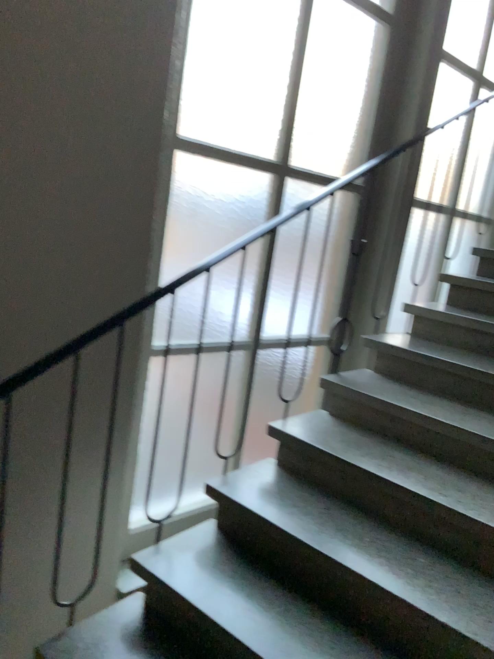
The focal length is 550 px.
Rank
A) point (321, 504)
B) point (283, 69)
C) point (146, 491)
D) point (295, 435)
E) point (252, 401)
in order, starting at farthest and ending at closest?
point (252, 401)
point (283, 69)
point (146, 491)
point (295, 435)
point (321, 504)

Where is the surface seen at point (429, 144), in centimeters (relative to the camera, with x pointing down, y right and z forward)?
(-110, 113, 339)

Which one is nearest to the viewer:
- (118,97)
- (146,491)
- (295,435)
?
(118,97)

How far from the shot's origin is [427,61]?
113 inches

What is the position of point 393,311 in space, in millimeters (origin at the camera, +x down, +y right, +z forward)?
(-54, 746, 2787)

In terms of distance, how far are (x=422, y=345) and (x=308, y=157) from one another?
1077mm

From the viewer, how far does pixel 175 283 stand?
1.76m

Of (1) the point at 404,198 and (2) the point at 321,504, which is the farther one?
(1) the point at 404,198

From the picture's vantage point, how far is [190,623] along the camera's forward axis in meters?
1.58

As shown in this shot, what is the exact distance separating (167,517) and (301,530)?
671 millimetres

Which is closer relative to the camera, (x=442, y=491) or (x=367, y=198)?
(x=442, y=491)

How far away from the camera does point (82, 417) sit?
188 cm

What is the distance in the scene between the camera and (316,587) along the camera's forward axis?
1.68 meters

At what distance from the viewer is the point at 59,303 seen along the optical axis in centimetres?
173

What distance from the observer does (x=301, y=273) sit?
3.14m

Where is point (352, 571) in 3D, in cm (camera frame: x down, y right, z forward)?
(71, 30, 157)

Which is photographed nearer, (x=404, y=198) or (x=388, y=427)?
(x=388, y=427)

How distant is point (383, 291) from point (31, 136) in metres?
1.97

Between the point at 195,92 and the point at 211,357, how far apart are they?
1162 mm

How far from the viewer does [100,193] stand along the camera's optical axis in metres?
1.73

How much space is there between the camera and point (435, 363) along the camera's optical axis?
2.39m

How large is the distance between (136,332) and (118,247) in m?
0.29

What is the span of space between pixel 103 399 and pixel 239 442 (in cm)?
107
